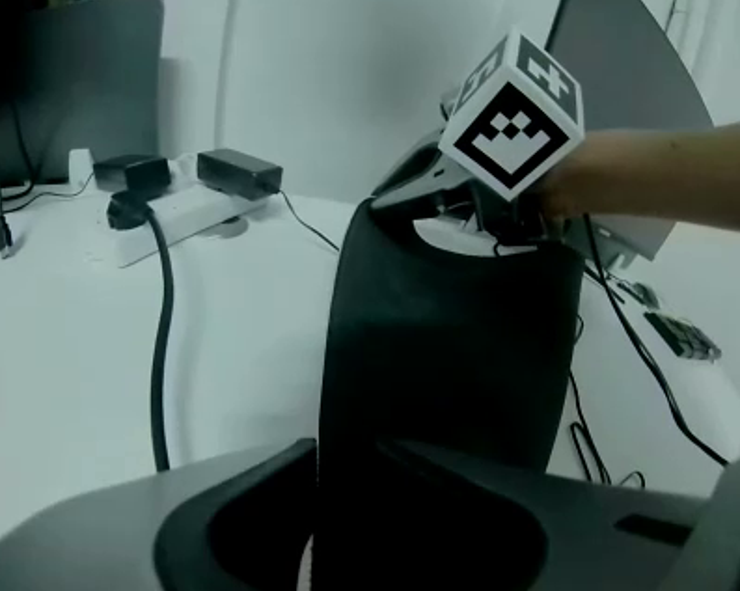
**Which one's nearer, the spot at pixel <107, 377> or the spot at pixel <446, 96>?
[A] the spot at pixel <446, 96>
[B] the spot at pixel <107, 377>**
B

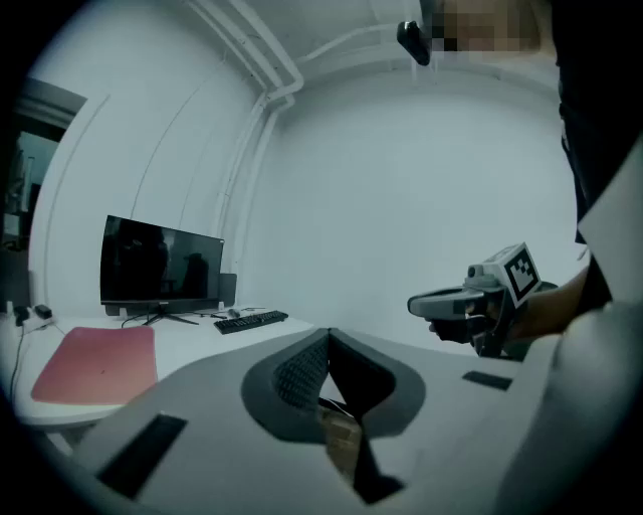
**Which one's nearer, the spot at pixel <348, 318> or the spot at pixel <407, 295>?
[A] the spot at pixel <348, 318>
[B] the spot at pixel <407, 295>**
B

